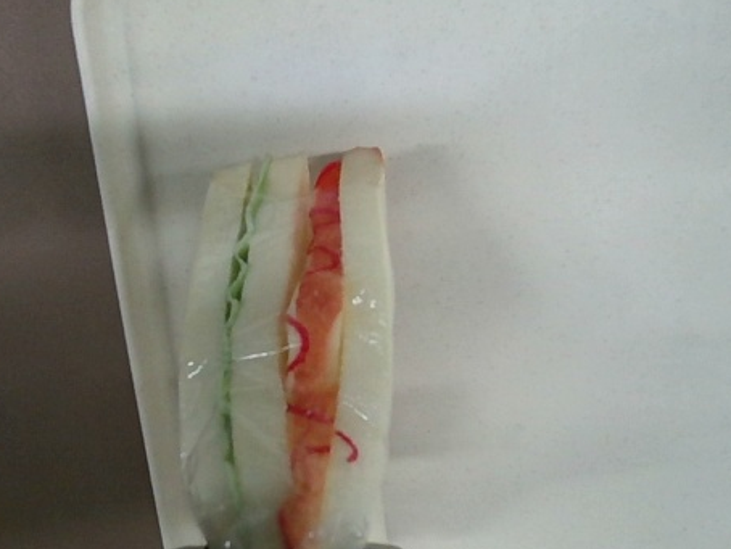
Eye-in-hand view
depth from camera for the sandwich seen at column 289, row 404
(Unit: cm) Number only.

12.4

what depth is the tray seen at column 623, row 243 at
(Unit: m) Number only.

0.208

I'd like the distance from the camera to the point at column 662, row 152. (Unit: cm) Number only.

19.9

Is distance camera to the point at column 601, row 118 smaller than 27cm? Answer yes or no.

yes

